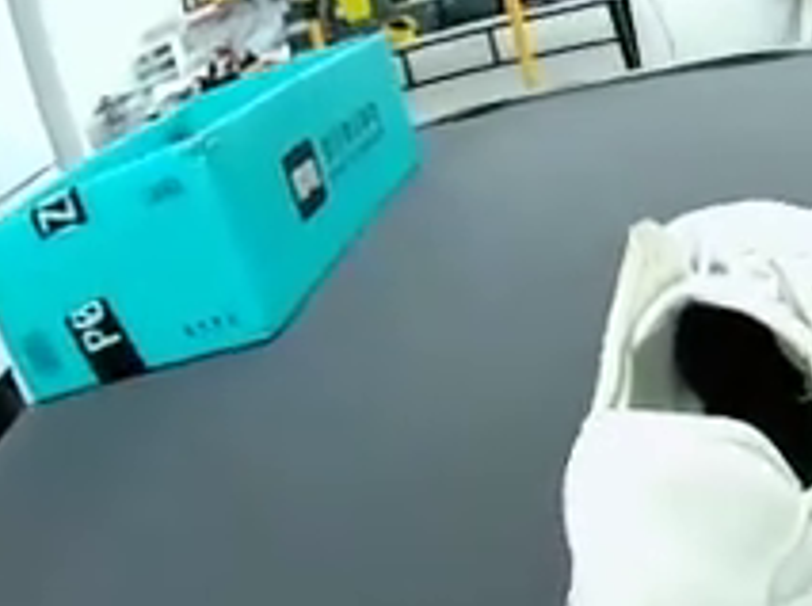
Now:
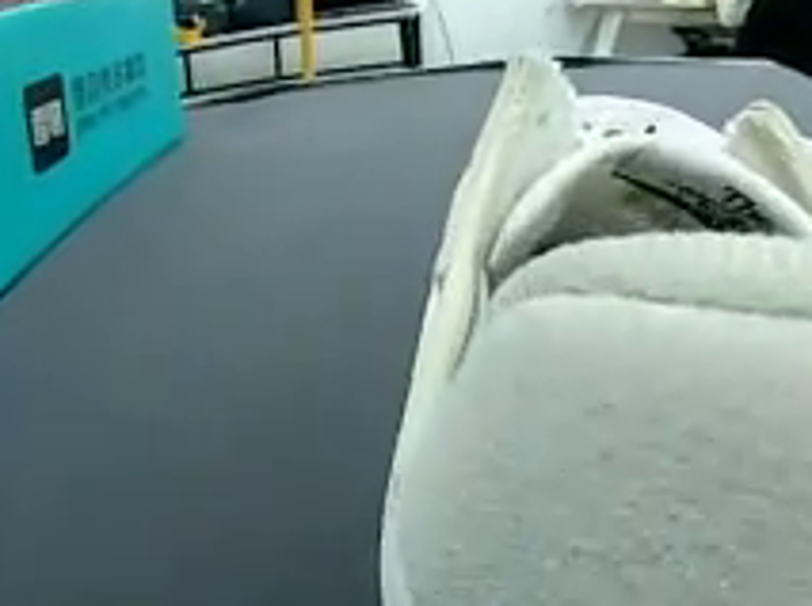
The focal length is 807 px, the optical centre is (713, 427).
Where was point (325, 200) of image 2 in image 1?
[554, 223]
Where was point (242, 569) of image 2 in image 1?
[509, 512]
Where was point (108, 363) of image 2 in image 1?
[396, 373]
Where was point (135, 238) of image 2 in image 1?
[398, 264]
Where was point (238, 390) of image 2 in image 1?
[499, 390]
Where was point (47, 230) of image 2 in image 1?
[319, 263]
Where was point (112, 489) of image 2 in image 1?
[413, 464]
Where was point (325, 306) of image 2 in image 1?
[560, 321]
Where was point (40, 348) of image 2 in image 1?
[336, 363]
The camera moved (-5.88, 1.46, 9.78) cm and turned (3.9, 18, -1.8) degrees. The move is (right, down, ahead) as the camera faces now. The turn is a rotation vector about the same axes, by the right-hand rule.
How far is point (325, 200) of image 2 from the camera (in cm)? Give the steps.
In image 1: (554, 223)
Lens distortion: too large to triangulate
Estimated depth: about 42.6 cm
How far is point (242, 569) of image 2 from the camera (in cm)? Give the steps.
In image 1: (509, 512)
Lens distortion: too large to triangulate
Estimated depth: about 18.0 cm
